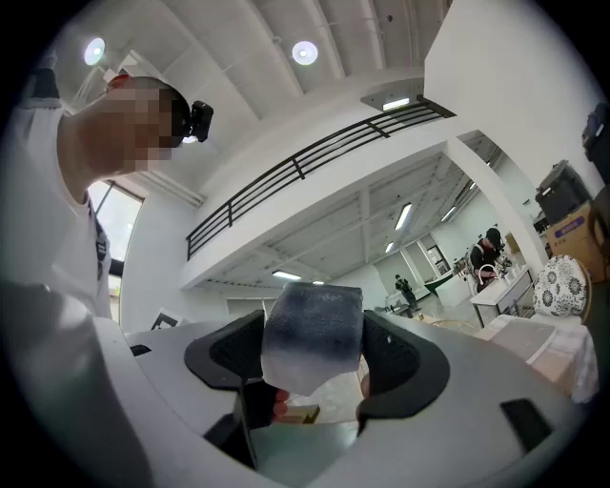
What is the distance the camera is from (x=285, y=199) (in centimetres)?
178.9

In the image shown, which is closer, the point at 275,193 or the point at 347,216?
the point at 275,193

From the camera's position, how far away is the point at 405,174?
2039mm

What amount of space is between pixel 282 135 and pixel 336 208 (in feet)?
7.04

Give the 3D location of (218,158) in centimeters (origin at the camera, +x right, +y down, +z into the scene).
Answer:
(-245.9, -226.1, 315.6)

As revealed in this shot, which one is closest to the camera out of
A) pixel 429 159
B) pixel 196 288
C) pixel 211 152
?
pixel 429 159

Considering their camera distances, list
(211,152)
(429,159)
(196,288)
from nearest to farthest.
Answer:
(429,159), (196,288), (211,152)

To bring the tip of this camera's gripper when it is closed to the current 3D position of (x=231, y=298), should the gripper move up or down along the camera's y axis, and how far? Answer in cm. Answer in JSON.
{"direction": "down", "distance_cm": 140.8}

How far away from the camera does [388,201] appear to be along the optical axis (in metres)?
2.60

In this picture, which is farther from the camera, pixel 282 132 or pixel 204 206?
pixel 204 206

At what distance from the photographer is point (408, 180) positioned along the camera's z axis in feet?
7.23

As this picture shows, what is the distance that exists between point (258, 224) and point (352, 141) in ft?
6.17

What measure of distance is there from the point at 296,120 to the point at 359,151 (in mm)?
2164

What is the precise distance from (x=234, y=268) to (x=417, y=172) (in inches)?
157.74

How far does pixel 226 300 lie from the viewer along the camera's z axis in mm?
3154

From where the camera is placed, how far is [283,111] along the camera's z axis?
288.9 centimetres

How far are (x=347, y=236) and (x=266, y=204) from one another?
207.1 centimetres

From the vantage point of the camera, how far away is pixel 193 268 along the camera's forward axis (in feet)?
7.04

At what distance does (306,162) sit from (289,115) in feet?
6.46

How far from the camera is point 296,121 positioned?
106.34 inches

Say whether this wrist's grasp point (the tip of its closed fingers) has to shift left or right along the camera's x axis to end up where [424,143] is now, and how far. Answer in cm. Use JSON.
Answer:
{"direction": "right", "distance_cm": 148.2}

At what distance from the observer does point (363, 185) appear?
1614 millimetres

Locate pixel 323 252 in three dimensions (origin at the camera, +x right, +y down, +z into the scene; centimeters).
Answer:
(33.9, 23.8, 368.9)

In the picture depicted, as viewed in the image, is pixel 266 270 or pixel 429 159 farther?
pixel 266 270

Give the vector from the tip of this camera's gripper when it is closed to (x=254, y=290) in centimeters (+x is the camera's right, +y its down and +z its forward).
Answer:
(-179.4, 145.9, 419.2)

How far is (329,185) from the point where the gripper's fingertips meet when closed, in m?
1.70

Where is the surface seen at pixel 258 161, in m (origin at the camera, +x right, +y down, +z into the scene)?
(-1.119, -1.763, 2.778)
